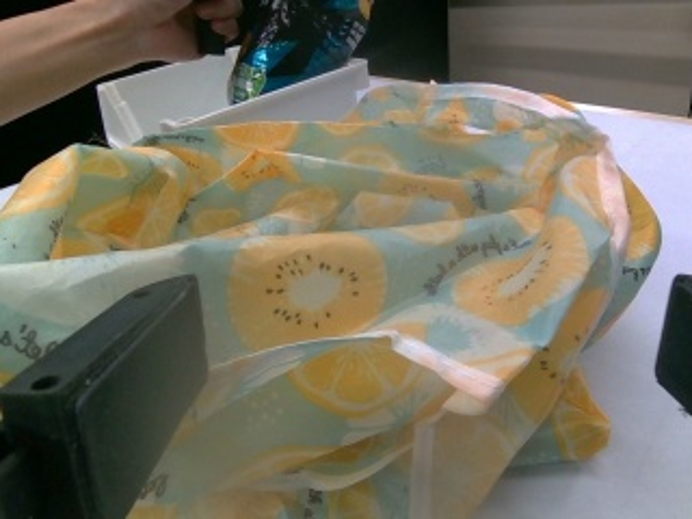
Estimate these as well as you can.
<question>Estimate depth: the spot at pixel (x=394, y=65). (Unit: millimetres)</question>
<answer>1333 millimetres</answer>
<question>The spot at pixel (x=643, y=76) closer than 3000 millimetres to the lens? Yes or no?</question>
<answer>yes</answer>
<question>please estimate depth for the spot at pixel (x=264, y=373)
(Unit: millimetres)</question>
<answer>133 millimetres</answer>
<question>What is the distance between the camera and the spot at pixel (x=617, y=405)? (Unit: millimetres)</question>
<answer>196 millimetres</answer>
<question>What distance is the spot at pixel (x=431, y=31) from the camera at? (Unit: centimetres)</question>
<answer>138.0 centimetres</answer>
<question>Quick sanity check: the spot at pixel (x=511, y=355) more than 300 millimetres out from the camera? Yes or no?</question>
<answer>no</answer>
